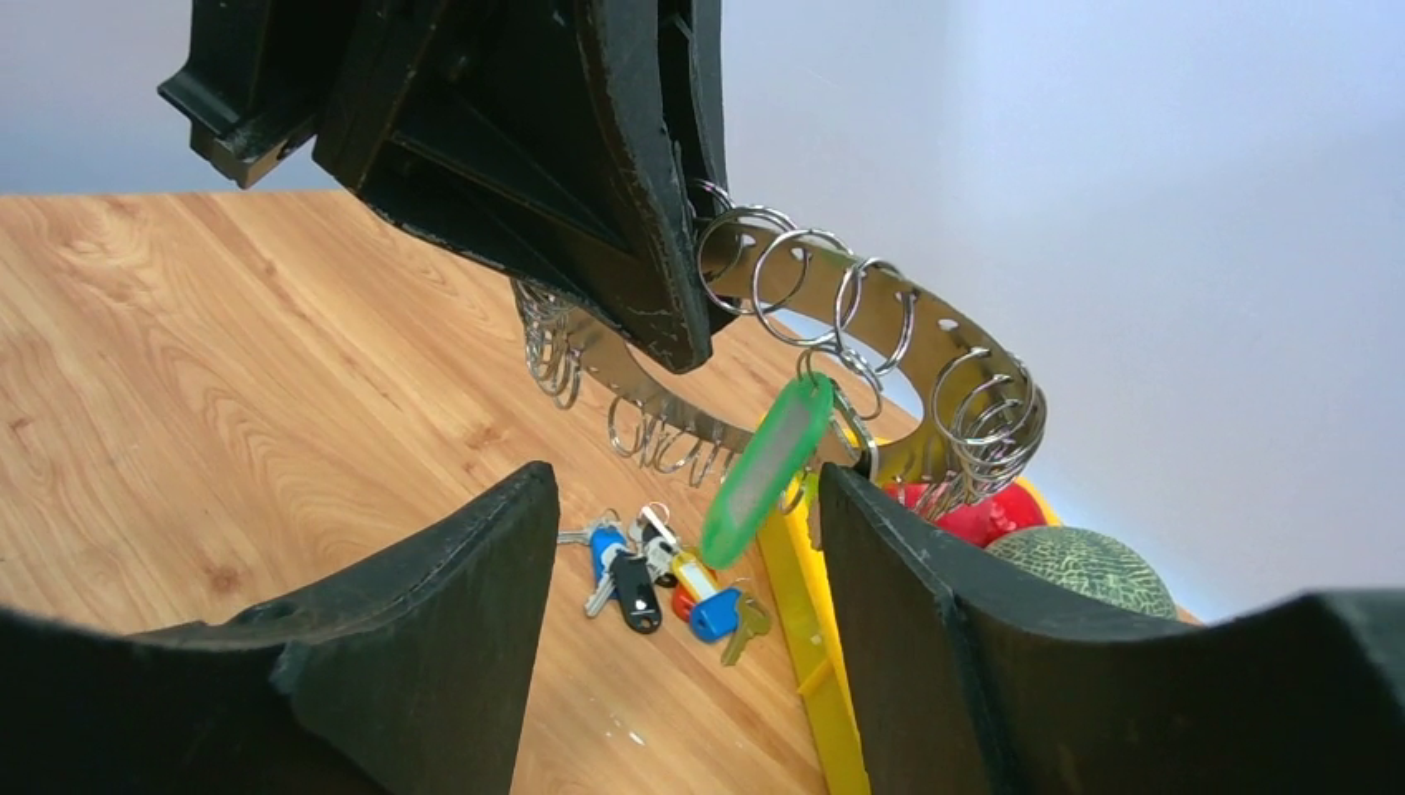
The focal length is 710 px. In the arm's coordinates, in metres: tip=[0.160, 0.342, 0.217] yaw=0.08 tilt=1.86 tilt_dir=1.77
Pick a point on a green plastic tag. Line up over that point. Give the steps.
Green plastic tag: pixel (792, 429)
Spot straight below the gripper: below the picture
Offset right in the picture ≈ 0.020 m
Offset up in the picture ≈ 0.004 m
Picture right, in the arm's axes = (cos(yaw), sin(yaw)) = (cos(0.08), sin(0.08)) = (0.997, 0.080)
Picture up, in the arm's axes = (-sin(yaw), cos(yaw)) = (-0.080, 0.997)
Move = offset right × picture right + offset up × picture up = 0.020 × (0.997, 0.080) + 0.004 × (-0.080, 0.997) = (0.020, 0.006) m
New position = tip + move = (0.160, 0.342) + (0.020, 0.006) = (0.180, 0.348) m
Distance to move = √(0.020² + 0.006²) = 0.021 m
Lined up to begin with (within 0.02 m)? 0.021 ≥ 0.02, so no
